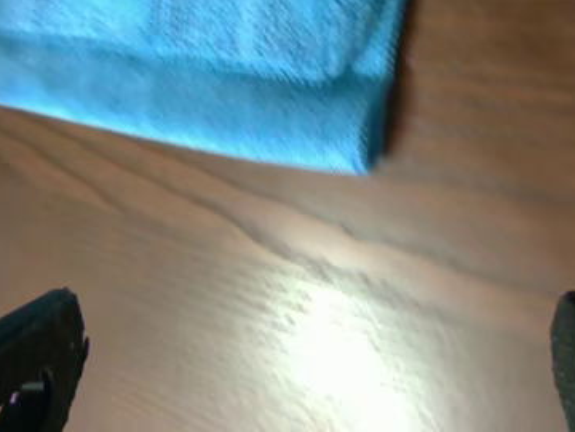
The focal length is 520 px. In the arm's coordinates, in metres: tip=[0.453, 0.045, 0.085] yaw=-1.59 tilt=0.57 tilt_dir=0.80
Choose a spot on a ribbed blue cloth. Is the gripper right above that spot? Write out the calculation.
Ribbed blue cloth: at (162, 2)
Where the gripper would land: (429, 230)
Gap right in the picture ≈ -0.108 m
Gap up in the picture ≈ 0.086 m
Picture right, in the arm's axes = (cos(yaw), sin(yaw)) = (cos(-1.59), sin(-1.59)) = (-0.019, -1.000)
Picture up, in the arm's axes = (-sin(yaw), cos(yaw)) = (1.000, -0.019)
Move = gap right · picture right + gap up · picture up = -0.108 · (-0.019, -1.000) + 0.086 · (1.000, -0.019) = (0.088, 0.106) m
New position = tip + move = (0.453, 0.045) + (0.088, 0.106) = (0.541, 0.151) m
Distance to move = √(0.088² + 0.106²) = 0.138 m
Lined up (within 0.02 m)? 0.138 ≥ 0.02, so no
